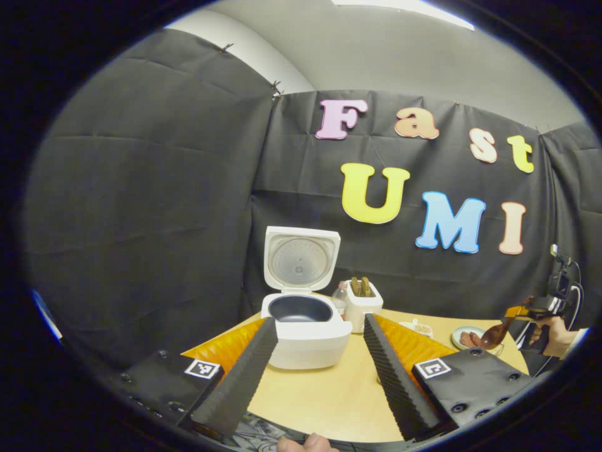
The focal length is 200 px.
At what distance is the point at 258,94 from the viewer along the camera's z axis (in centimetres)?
112.7

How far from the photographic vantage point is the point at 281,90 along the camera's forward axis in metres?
1.36

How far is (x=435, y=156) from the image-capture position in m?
0.86

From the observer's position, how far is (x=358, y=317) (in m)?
0.68

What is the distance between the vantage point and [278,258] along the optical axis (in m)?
0.72

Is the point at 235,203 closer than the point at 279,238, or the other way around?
the point at 279,238

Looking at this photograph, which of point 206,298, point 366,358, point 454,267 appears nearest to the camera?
point 366,358

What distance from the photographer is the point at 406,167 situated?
94.3 centimetres

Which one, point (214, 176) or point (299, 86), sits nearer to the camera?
point (214, 176)

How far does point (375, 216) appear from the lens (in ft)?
3.33

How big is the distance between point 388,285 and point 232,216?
99.8 cm

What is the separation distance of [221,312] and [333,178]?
113.9 centimetres

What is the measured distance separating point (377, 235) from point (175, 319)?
1.19 meters

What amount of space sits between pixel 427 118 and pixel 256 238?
4.551ft

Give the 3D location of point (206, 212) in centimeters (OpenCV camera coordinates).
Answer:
(-49.2, -8.0, 96.0)

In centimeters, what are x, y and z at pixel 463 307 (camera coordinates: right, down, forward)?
(90.6, 52.7, 76.7)

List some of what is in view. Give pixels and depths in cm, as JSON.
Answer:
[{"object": "open rice cooker", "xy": [306, 326], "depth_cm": 47.1}]

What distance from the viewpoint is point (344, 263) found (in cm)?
109.1
